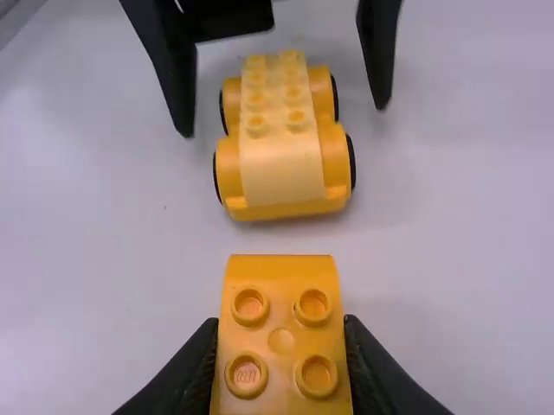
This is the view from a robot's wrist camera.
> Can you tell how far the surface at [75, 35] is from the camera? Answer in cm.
It's 31.2 centimetres away.
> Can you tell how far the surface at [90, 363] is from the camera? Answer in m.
I'd say 0.129 metres.
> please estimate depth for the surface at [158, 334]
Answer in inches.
It's roughly 5.2 inches from the lens.
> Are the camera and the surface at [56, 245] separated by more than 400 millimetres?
no
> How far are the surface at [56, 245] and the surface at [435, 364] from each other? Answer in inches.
About 6.9 inches, straight-line.
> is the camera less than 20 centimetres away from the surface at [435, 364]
yes
